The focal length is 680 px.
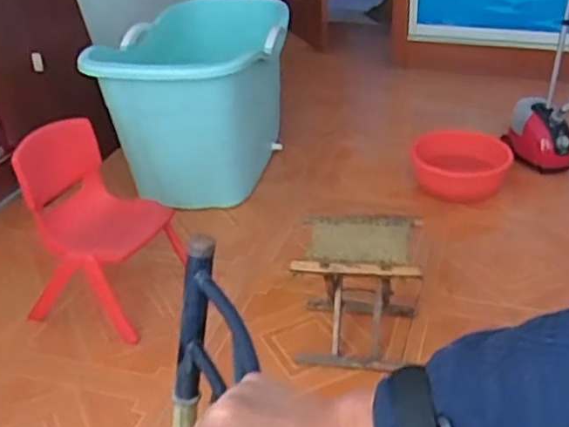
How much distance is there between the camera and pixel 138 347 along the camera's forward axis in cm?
173.1

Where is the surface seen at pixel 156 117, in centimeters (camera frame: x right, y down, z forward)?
(-39.0, -29.6, 212.2)

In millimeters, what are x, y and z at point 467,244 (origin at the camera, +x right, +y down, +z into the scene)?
(569, 97, 2084)

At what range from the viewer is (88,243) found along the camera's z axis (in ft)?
5.666

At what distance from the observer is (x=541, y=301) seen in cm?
199.7

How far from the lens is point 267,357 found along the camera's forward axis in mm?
1650

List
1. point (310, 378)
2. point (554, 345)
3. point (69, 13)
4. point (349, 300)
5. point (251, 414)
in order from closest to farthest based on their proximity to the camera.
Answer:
point (554, 345) < point (251, 414) < point (310, 378) < point (349, 300) < point (69, 13)

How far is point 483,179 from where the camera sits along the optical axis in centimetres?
222.2

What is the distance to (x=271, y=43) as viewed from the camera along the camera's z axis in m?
2.248

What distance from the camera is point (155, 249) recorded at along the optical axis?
6.924ft

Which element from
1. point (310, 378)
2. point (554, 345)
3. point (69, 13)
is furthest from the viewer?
point (69, 13)

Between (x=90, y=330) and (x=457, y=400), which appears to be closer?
(x=457, y=400)

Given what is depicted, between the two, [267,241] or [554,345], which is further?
[267,241]

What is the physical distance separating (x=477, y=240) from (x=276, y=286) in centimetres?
64.0

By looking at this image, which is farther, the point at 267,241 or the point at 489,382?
the point at 267,241

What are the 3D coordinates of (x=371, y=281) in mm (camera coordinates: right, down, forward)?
(210, 162, 1624)

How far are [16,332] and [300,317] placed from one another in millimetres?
751

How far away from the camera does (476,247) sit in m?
2.081

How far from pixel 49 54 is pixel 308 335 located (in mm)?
1404

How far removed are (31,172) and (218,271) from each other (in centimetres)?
59.5

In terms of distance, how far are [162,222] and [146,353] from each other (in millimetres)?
337

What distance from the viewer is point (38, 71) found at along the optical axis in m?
2.359

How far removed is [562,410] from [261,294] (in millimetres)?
1617
